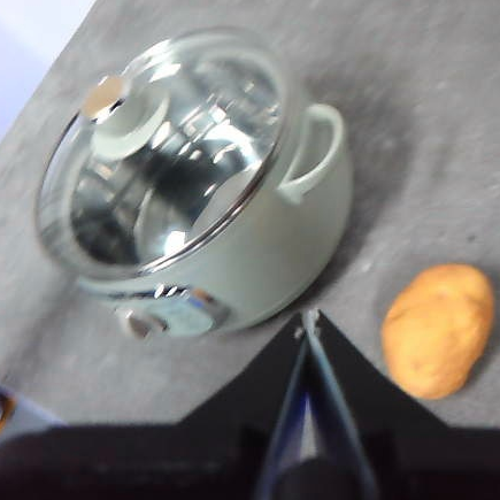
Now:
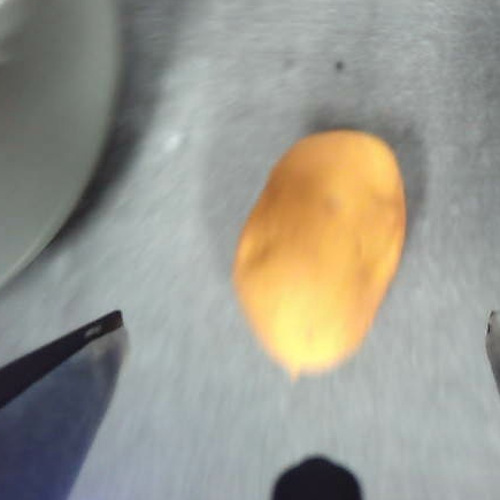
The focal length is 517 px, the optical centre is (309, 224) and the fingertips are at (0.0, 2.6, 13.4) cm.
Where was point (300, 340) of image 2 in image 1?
[411, 369]
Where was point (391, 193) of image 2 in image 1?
[479, 297]
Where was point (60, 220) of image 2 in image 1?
[294, 296]
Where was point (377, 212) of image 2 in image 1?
[467, 304]
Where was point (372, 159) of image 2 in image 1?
[470, 277]
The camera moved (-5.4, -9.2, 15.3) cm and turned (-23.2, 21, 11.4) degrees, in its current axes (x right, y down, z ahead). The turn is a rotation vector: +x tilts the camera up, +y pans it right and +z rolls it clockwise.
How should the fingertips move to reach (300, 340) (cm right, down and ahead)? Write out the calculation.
In image 1: (411, 369)
Lens distortion: small
Without the rotation = (411, 369) rotated by (23.2, -21, -11.4) degrees = (223, 151)
Parallax in y = 151 - 340 = -189 px
Pixels from centre = 151 - 224 = -73 px
Depth = (focal length · move down - pixels from centre · move ahead) / parallax = (517 · (-9.2) - (-73) · 15.3) / (-189) = (-4756.4 - (-1116.9)) / (-189) = -3639.5 / (-189) = 19.3 cm
Right of the camera = (x - centre x) · depth / focal length = (300 - 309) · 19.3 / 517 = -0.3 cm
Down from the camera = (y - centre y) · depth / focal length = (340 - 224) · 19.3 / 517 = 4.3 cm
Offset = (right, down, depth) - fingertips = (-0.3, 4.3, 19.3) - (0.0, 2.6, 13.4) = (-0.3, 1.7, 5.9) cm
Between the fingers? no
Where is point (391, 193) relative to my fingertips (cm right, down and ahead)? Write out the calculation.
In image 1: (479, 297)
Lens distortion: small
Without the rotation = (479, 297) rotated by (23.2, -21, -11.4) degrees = (274, 68)
Parallax in y = 68 - 193 = -125 px
Pixels from centre = 68 - 224 = -156 px
Depth = (focal length · move down - pixels from centre · move ahead) / parallax = (517 · (-9.2) - (-156) · 15.3) / (-125) = (-4756.4 - (-2386.8)) / (-125) = -2369.6 / (-125) = 19.0 cm
Right of the camera = (x - centre x) · depth / focal length = (391 - 309) · 19.0 / 517 = 3.0 cm
Down from the camera = (y - centre y) · depth / focal length = (193 - 224) · 19.0 / 517 = -1.1 cm
Offset = (right, down, depth) - fingertips = (3.0, -1.1, 19.0) - (0.0, 2.6, 13.4) = (3.0, -3.7, 5.6) cm
Between the fingers? no
